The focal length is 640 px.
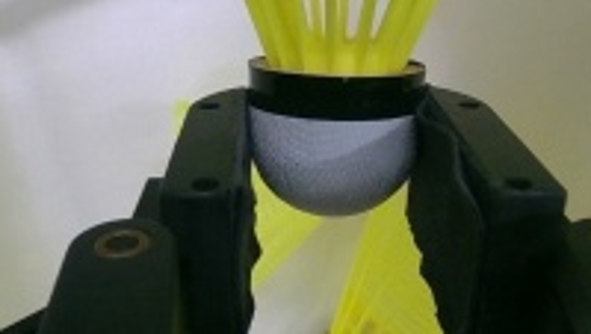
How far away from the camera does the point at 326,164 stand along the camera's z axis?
9.9 centimetres

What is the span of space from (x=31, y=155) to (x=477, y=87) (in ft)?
0.560

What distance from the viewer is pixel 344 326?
207mm

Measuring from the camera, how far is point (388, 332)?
0.652 ft

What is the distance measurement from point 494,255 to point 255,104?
1.74 inches

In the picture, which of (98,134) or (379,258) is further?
(98,134)

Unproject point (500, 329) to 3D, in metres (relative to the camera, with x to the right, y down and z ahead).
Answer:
(0.027, 0.021, 0.084)

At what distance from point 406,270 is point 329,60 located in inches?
4.79

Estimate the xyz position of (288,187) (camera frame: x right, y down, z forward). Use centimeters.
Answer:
(-0.1, 0.3, 10.3)

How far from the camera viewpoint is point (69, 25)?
24.3 centimetres

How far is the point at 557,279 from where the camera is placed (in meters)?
0.077

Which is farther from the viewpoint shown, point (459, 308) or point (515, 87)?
point (515, 87)

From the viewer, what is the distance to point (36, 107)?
0.789 ft

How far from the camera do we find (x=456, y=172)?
0.089 meters

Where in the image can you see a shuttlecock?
(341, 36)

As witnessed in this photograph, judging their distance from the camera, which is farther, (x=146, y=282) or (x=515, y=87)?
(x=515, y=87)

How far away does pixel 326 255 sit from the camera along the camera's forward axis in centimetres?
23.5
